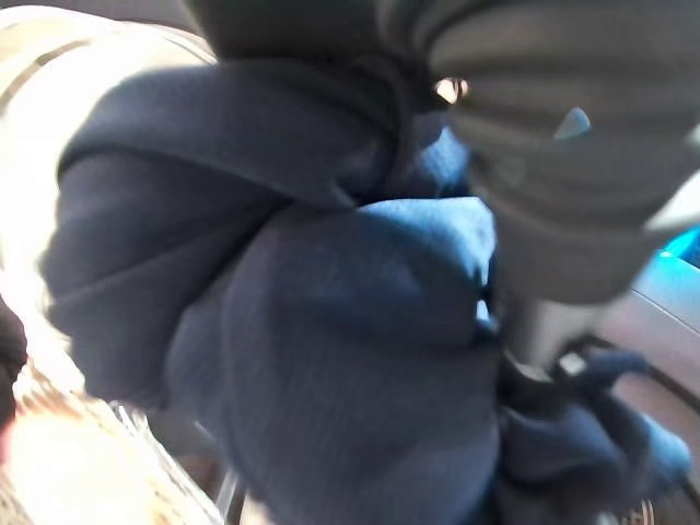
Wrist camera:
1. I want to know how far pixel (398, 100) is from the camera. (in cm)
7.3 centimetres
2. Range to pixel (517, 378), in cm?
10.2 centimetres
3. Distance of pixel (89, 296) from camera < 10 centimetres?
yes
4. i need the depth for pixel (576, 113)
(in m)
0.050 metres
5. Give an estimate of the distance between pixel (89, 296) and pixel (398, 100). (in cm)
8.0 centimetres
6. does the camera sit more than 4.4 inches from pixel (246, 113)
no
